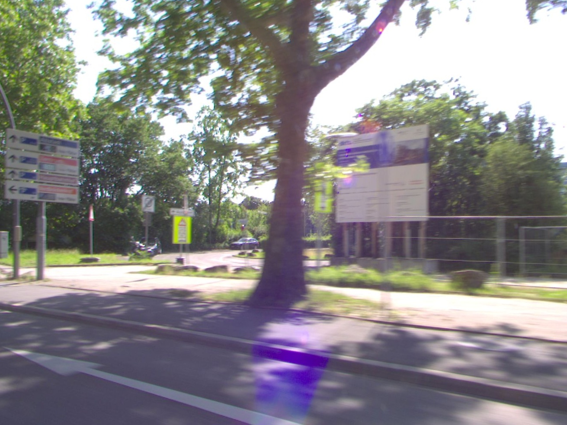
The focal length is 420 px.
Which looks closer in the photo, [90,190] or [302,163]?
[302,163]

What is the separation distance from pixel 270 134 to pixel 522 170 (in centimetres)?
1633

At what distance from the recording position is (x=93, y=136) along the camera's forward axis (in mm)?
37156

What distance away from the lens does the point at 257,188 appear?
1146 cm

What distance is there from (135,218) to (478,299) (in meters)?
32.2

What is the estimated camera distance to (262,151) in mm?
10205

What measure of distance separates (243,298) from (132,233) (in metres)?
30.0

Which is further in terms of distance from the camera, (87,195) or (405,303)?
(87,195)

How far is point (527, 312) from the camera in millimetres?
7446

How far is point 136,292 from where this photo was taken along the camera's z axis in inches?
433

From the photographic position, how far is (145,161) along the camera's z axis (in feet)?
137

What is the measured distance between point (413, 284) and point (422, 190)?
9.51 m

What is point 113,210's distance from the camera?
36358 millimetres

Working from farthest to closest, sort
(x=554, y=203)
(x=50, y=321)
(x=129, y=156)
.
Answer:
(x=129, y=156), (x=554, y=203), (x=50, y=321)

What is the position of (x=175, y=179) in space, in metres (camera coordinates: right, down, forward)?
(-10.67, -3.18, 43.73)

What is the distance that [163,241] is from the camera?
4542 cm

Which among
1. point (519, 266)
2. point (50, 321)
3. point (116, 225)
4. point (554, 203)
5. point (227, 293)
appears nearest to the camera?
point (50, 321)

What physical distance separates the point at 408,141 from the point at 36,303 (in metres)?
15.8

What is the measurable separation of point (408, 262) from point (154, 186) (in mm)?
34249

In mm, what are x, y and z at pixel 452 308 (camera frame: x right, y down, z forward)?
(3278, 1793, 7894)

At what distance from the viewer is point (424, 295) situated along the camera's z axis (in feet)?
31.8

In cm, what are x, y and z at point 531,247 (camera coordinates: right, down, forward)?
(1227, 168, 1988)
